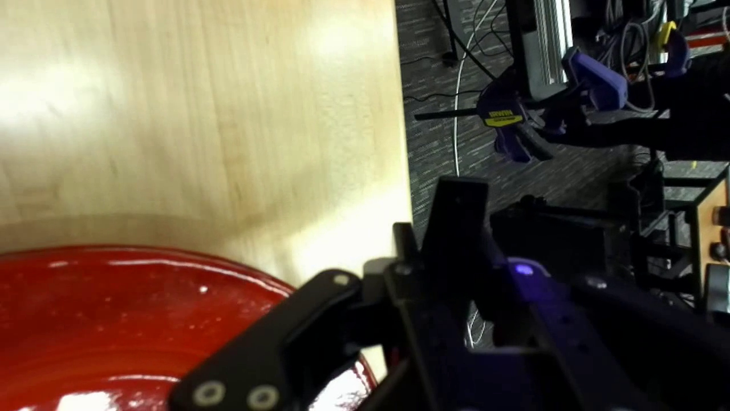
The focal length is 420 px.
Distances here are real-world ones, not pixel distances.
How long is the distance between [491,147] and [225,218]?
73.52 inches

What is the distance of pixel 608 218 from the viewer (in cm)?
166.4

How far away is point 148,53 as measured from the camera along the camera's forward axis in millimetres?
148

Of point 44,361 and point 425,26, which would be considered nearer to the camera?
point 44,361

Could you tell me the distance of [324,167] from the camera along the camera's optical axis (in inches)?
7.61

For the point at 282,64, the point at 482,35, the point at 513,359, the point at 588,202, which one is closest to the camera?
the point at 513,359

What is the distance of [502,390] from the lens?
0.077m

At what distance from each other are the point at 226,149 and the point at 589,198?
2.735 m

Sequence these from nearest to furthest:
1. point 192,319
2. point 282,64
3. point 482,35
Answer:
point 192,319
point 282,64
point 482,35

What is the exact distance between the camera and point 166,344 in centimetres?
15.2

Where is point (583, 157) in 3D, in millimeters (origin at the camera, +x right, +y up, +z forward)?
(1259, 279, 2421)

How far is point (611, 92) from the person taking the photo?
0.443m

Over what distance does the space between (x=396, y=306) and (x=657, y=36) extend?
65.8 cm

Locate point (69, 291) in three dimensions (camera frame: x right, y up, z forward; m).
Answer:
(-0.094, -0.027, 0.133)

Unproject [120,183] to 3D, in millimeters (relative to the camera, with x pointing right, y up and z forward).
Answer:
(-85, 8, 145)

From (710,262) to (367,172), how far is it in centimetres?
183.4

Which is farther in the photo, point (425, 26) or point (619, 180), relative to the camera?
point (619, 180)

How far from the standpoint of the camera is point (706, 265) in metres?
1.503

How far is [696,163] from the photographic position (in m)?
3.010

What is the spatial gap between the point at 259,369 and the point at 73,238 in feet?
0.310

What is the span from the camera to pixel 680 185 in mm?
2817

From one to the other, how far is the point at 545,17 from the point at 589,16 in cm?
11.5
